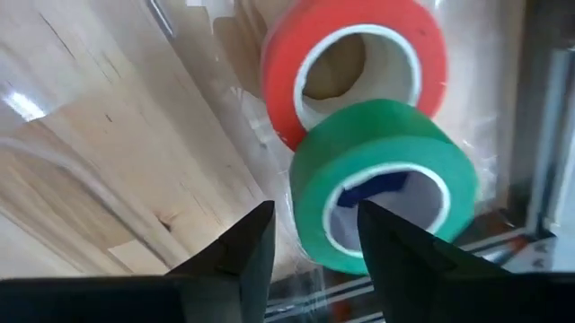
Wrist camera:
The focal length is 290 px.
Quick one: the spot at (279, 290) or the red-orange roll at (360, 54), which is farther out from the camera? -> the spot at (279, 290)
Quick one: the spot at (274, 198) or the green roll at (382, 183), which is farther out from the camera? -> the spot at (274, 198)
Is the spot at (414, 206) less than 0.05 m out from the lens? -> no
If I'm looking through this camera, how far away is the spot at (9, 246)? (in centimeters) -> 18.4 cm
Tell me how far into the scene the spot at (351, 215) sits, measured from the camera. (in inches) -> 4.4 in
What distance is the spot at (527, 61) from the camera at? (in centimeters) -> 14.3 cm
